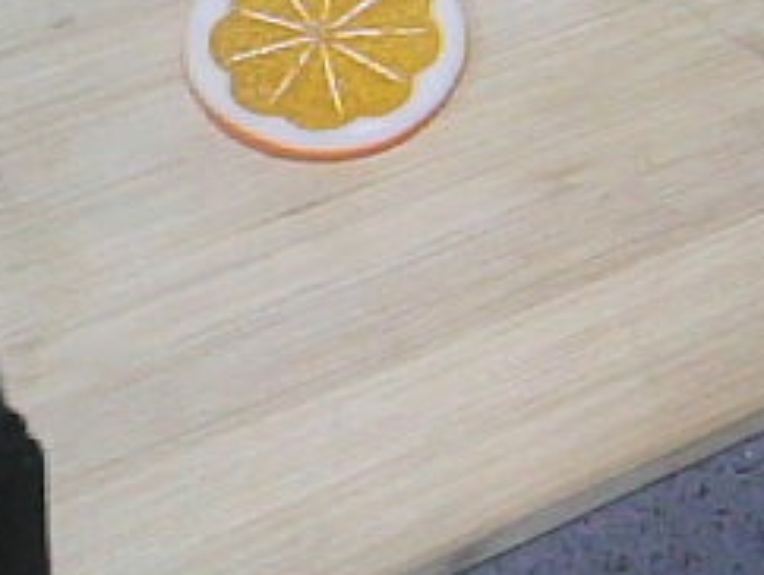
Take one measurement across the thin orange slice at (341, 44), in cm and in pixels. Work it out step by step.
True size ≈ 5.6 cm
Edges: (187, 44), (465, 44)
Size in the image = 465 − 187 = 278 px
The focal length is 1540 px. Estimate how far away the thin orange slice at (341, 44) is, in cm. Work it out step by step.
Depth = focal length × true size / size in the image = 1540 × 5.6 / 278 = 31.0 cm
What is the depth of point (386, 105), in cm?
30.8
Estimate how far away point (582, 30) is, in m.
0.33
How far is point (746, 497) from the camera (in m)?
0.28
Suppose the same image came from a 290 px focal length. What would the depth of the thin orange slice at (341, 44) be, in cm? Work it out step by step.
Depth = focal length × true size / size in the image = 290 × 5.6 / 278 = 5.8 cm
